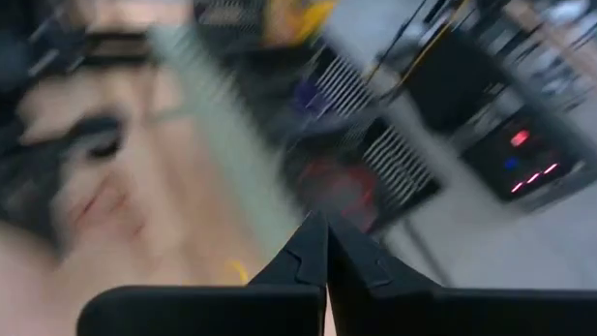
1. Could you estimate how far the point at (415, 27) is from the camera (feet)? A rough figure will do.
11
2. How much extra distance from the camera does the point at (499, 45) have compared with the point at (332, 231) (feet)? A rough figure will do.
8
3. What's the depth to the point at (293, 138) (feet)? A rough figure will do.
1
